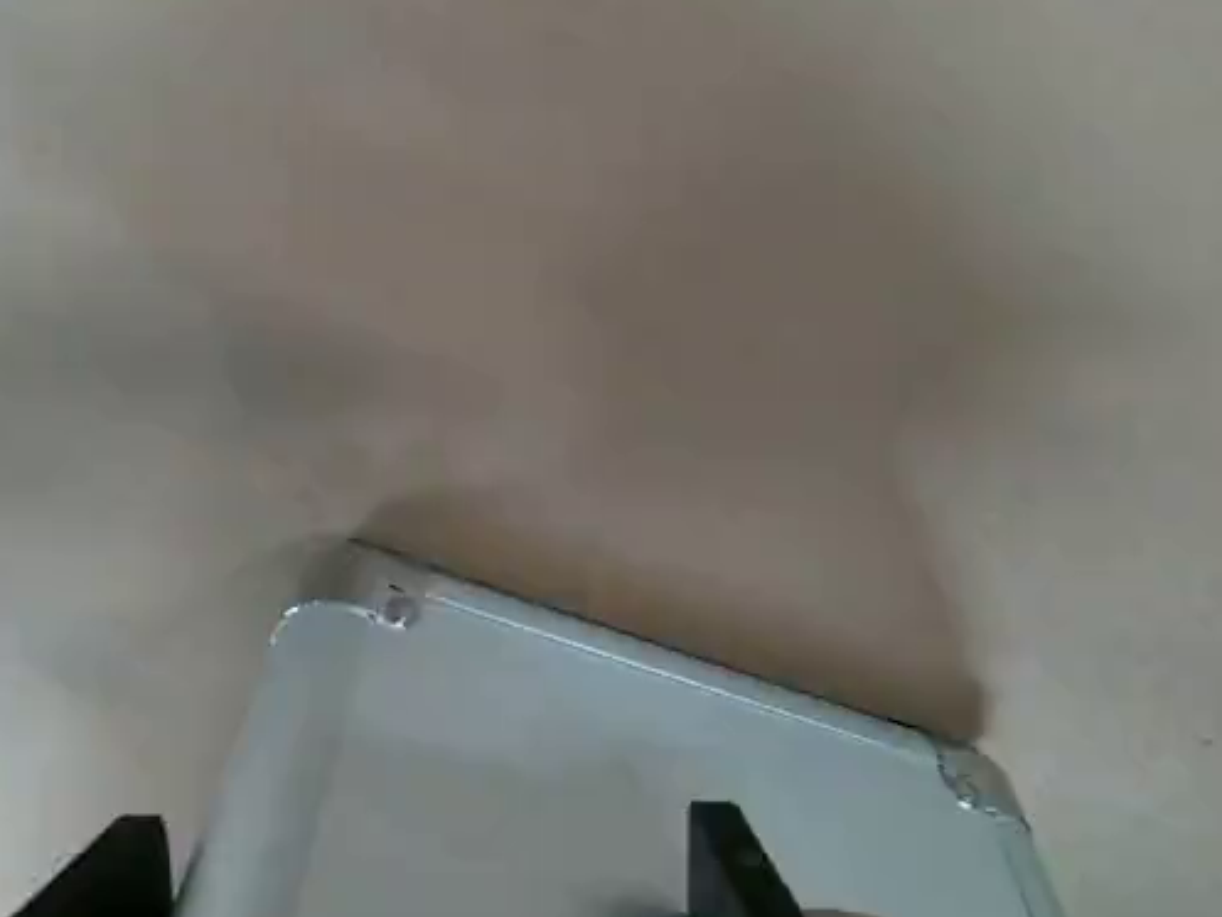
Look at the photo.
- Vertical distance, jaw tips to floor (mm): 53
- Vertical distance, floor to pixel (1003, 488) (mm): 0
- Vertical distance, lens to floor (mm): 146
